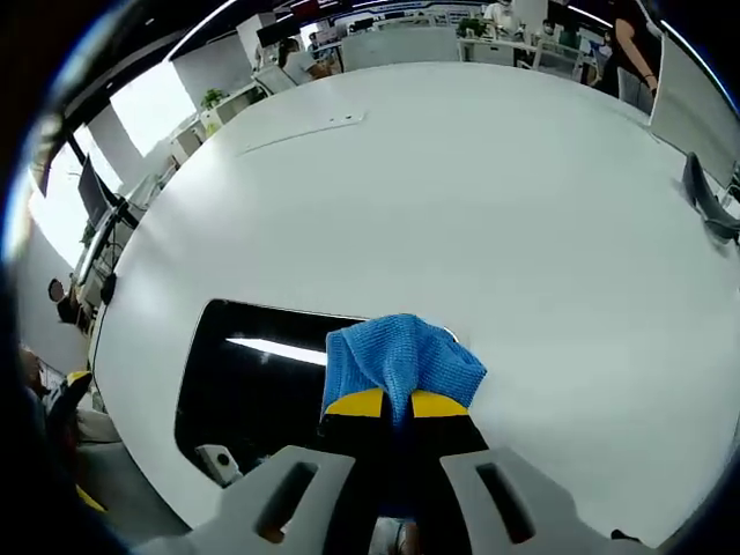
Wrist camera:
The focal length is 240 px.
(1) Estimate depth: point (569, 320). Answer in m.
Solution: approx. 0.127 m
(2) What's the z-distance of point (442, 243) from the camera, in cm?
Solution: approx. 17.7 cm
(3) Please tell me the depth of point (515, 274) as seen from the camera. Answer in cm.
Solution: approx. 15.2 cm
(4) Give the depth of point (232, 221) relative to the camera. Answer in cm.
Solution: approx. 25.7 cm
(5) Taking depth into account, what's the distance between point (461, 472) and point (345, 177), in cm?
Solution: approx. 26.5 cm
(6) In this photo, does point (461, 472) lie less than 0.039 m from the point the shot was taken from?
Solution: no
